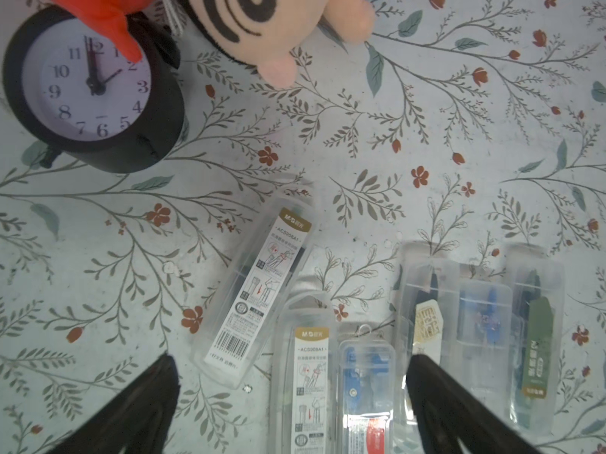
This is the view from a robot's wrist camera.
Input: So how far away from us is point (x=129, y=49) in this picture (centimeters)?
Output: 13.9 centimeters
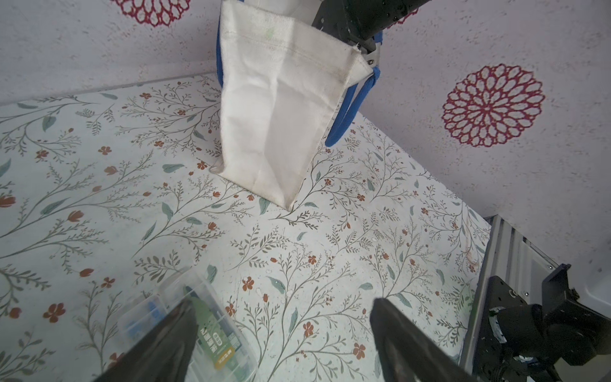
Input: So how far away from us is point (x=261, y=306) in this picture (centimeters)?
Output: 27.4 centimeters
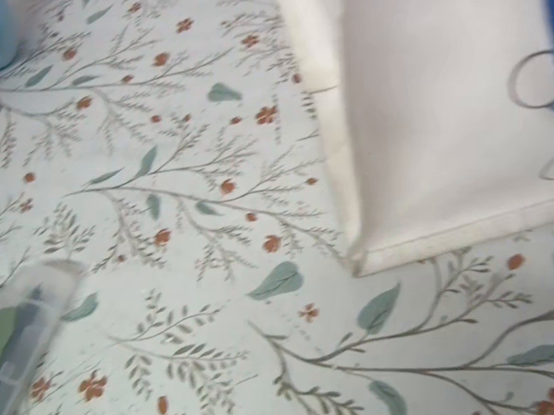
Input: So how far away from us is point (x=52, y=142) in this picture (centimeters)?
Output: 40.2 centimeters
